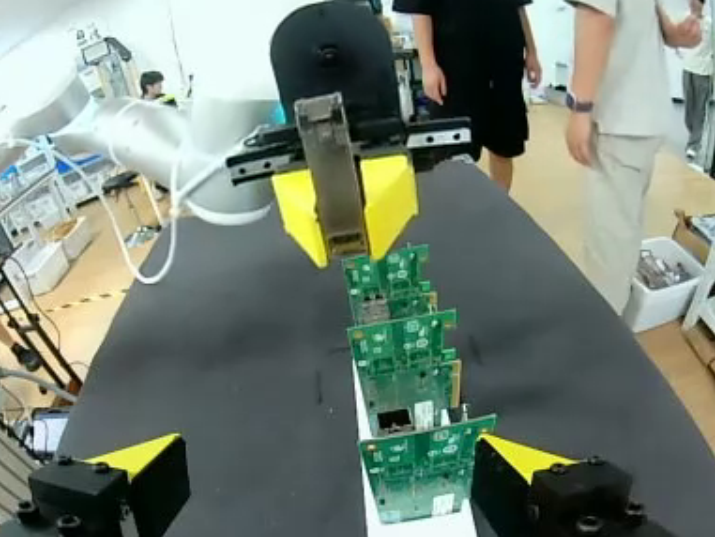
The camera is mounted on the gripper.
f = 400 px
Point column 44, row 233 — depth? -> about 2.872m
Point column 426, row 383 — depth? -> about 0.254m
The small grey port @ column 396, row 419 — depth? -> about 0.165m
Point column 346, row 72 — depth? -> about 0.197m
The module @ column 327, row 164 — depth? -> about 0.118m
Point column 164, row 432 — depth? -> about 0.357m
